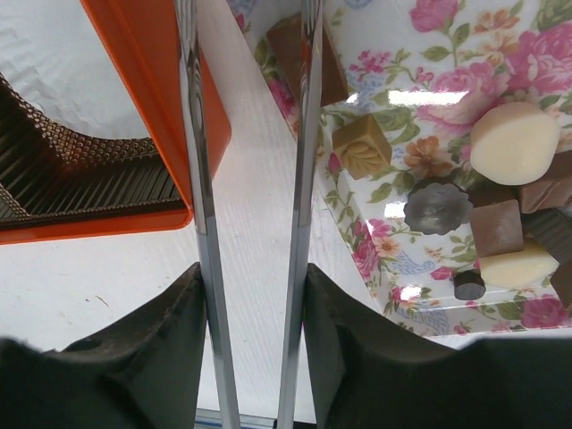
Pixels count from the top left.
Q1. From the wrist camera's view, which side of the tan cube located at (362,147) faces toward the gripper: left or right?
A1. left

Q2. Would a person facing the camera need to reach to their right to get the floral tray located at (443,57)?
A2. no

